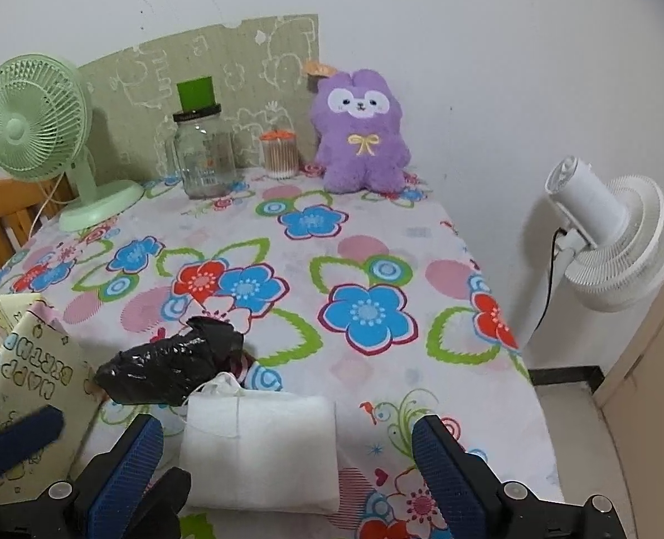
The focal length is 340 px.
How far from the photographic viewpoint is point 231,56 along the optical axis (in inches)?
19.64

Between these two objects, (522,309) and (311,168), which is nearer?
(311,168)

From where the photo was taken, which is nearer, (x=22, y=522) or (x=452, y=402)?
(x=22, y=522)

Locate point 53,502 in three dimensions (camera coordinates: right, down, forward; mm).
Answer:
(-65, 53, 47)

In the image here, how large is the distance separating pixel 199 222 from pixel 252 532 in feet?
1.258

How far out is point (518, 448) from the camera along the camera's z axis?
7.08 inches

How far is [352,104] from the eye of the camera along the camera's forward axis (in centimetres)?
47.4

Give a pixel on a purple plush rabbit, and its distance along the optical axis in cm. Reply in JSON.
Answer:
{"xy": [362, 134], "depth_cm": 46.6}

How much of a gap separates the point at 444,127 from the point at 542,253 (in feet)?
1.298

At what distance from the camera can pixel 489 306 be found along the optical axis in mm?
296

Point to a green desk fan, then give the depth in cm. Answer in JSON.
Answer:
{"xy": [39, 128], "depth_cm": 32.0}

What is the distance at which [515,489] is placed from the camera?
2.61 inches

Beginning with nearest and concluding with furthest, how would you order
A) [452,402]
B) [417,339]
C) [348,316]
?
[452,402]
[417,339]
[348,316]

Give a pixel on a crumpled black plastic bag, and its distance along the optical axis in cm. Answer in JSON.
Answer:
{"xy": [173, 365], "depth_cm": 19.1}

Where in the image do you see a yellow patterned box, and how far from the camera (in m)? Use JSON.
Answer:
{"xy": [28, 368], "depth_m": 0.132}

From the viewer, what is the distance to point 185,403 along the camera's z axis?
0.676 ft

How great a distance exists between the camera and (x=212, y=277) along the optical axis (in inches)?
12.93

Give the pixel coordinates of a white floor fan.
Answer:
(613, 239)

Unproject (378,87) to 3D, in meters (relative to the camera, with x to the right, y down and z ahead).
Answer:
(0.082, -0.294, 0.496)

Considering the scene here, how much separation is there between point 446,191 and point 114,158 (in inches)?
26.46

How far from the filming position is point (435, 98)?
0.550 m

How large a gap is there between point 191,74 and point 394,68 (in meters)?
0.351
